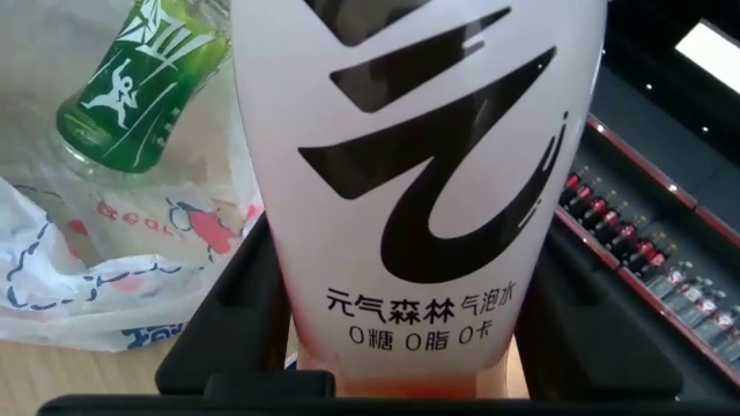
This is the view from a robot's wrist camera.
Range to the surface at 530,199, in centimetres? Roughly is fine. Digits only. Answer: 7
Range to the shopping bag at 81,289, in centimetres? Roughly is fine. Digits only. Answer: 16
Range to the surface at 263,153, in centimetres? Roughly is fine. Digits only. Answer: 7
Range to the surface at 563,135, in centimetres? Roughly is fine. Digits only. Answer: 6
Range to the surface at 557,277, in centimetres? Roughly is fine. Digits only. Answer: 9
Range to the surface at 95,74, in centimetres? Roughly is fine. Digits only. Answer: 25
